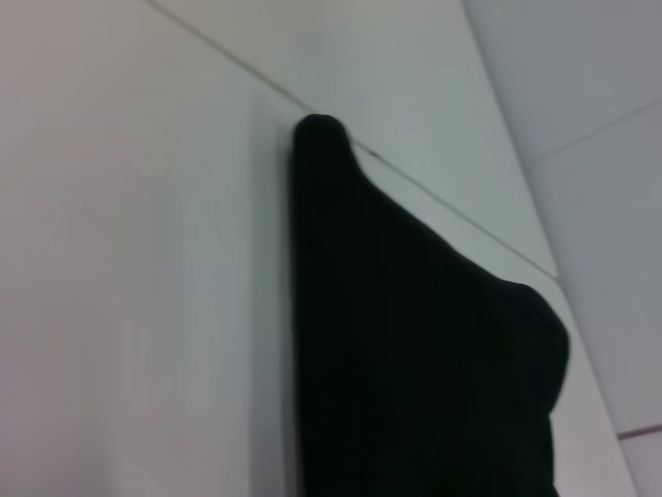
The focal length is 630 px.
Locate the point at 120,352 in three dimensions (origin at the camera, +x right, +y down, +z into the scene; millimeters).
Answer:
(-66, 33, 207)

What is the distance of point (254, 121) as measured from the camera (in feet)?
1.109

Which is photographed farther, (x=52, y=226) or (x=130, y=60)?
(x=130, y=60)

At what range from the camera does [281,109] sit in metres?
0.369

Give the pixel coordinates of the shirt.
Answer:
(414, 343)

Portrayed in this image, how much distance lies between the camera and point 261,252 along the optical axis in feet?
0.969

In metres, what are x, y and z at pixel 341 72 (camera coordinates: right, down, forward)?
(0.013, -0.133, 0.470)

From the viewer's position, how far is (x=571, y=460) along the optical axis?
569 mm

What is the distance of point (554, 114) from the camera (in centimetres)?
88.5

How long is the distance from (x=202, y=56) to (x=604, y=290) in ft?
2.139

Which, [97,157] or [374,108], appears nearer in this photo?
[97,157]

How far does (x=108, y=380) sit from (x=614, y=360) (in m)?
0.722

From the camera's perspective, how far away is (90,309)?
0.204 meters

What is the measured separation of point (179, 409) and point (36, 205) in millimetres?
82

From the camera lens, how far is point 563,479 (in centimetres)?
52.8

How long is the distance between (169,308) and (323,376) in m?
0.087

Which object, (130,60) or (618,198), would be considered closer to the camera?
(130,60)

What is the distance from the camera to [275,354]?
27.4cm
